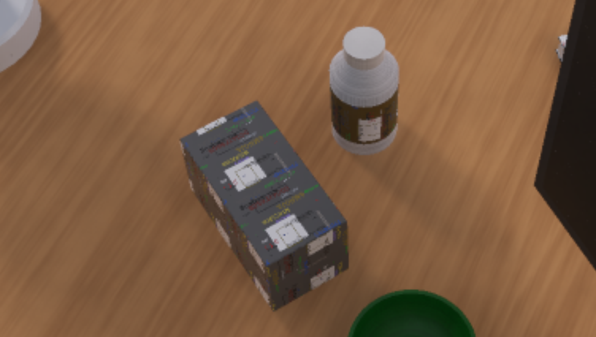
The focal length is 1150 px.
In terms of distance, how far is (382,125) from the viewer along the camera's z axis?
86.7cm

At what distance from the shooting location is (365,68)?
2.691 ft

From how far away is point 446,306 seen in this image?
789mm

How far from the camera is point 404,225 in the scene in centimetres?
85.8

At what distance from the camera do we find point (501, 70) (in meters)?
0.933

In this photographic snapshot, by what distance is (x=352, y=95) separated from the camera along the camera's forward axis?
83.3cm

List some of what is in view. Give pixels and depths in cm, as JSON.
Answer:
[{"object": "bottle", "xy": [363, 92], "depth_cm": 83.0}]

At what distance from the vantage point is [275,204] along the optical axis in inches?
31.21

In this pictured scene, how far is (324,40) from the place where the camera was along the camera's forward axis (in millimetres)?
959
